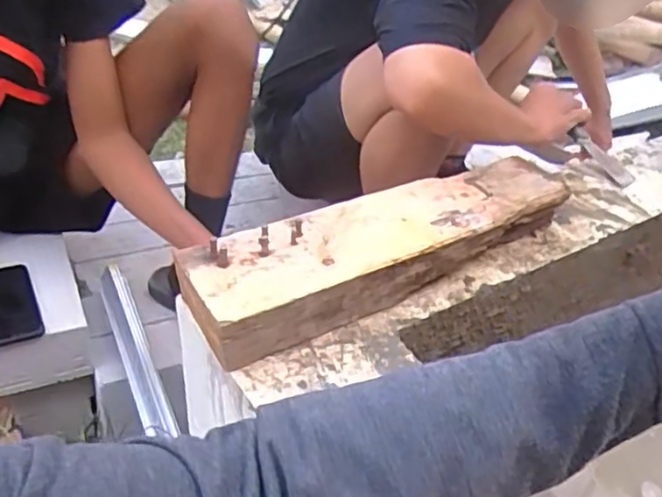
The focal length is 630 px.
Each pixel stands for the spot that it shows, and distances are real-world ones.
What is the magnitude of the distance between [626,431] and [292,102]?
1.013 meters

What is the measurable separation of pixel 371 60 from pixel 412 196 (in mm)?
359

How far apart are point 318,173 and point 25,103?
0.488 m

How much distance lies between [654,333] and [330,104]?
2.993ft

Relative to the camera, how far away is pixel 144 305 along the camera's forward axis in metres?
1.165

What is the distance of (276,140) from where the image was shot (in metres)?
1.279

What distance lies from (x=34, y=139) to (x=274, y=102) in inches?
17.87

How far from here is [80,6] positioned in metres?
1.044

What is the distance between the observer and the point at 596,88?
147.8 cm

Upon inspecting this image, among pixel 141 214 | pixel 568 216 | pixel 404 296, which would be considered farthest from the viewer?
pixel 141 214

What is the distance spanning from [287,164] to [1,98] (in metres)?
0.509

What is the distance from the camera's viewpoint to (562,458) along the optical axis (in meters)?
0.295

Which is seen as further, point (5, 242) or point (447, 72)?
point (5, 242)

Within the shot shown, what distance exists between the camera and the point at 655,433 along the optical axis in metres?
0.835

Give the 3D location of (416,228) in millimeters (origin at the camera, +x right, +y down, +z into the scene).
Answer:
(96, -23, 698)

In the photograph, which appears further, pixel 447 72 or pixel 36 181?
pixel 36 181

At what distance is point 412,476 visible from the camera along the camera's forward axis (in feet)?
0.939

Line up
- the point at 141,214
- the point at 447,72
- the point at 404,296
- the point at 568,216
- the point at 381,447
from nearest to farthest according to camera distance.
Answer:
the point at 381,447 < the point at 404,296 < the point at 447,72 < the point at 568,216 < the point at 141,214

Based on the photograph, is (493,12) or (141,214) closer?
(141,214)

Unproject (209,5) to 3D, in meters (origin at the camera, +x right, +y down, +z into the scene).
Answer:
(-0.169, -0.341, 0.898)

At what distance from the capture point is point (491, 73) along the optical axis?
52.21 inches

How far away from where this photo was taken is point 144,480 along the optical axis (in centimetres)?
26.3

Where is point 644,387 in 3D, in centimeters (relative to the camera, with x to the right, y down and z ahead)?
(14.7, 6.5, 28.7)
